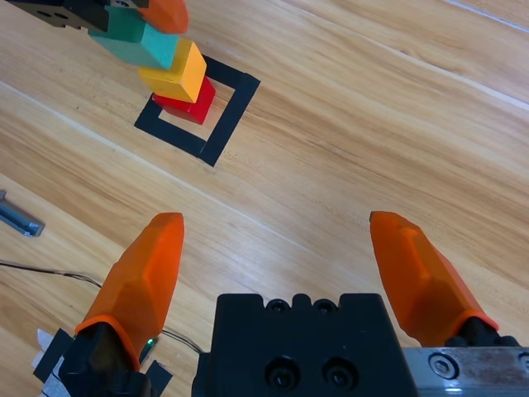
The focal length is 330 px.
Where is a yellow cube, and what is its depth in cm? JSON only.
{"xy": [178, 83], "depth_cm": 26.0}
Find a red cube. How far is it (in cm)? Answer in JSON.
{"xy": [193, 112], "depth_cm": 31.2}
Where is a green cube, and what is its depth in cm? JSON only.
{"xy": [131, 39], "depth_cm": 20.2}
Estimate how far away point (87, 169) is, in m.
0.352
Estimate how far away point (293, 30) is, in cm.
33.6
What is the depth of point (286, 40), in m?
0.336
